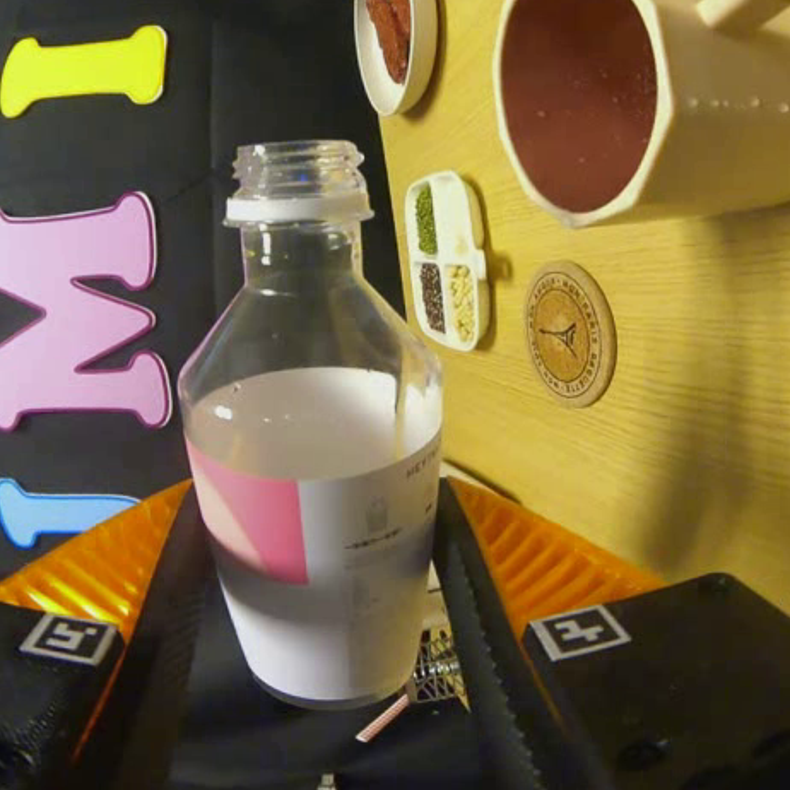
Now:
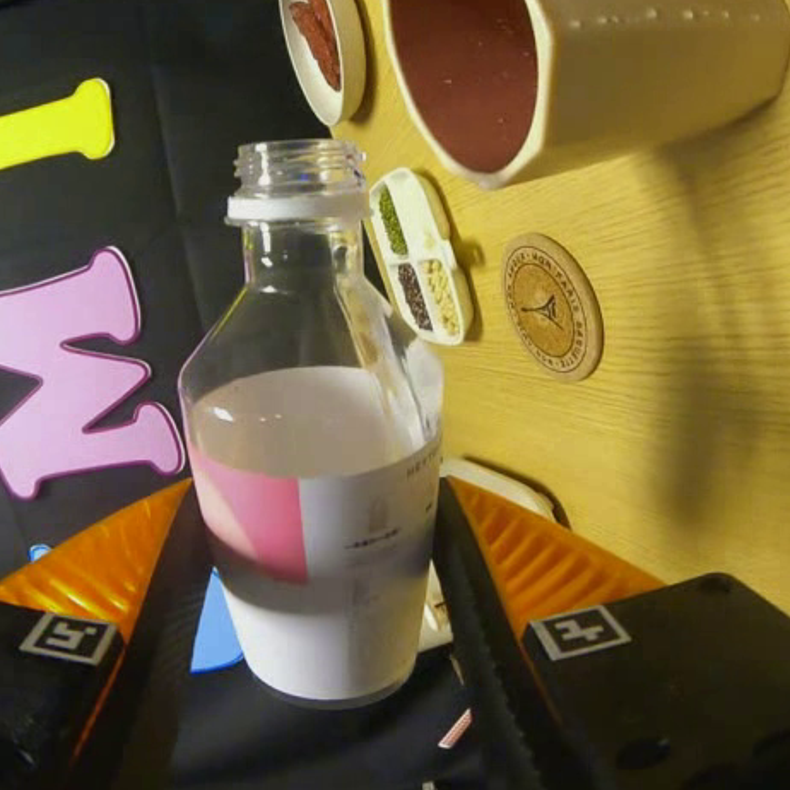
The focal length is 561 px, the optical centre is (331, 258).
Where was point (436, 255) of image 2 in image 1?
[466, 261]
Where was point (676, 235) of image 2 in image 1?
[706, 292]
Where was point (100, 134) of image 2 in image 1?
[149, 80]
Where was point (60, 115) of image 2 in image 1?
[113, 55]
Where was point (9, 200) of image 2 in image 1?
[46, 130]
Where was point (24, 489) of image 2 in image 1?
[4, 420]
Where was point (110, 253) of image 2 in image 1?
[137, 198]
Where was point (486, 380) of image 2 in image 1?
[488, 392]
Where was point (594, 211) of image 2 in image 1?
[633, 253]
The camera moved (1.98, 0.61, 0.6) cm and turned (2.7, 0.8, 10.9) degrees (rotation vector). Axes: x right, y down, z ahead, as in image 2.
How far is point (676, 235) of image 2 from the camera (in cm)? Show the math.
Same point in image 1: (706, 292)
Lens distortion: too large to triangulate
Depth ≈ 21.3 cm
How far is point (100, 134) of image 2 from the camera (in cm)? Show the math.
Same point in image 1: (149, 80)
Lens distortion: too large to triangulate
Depth ≈ 85.9 cm
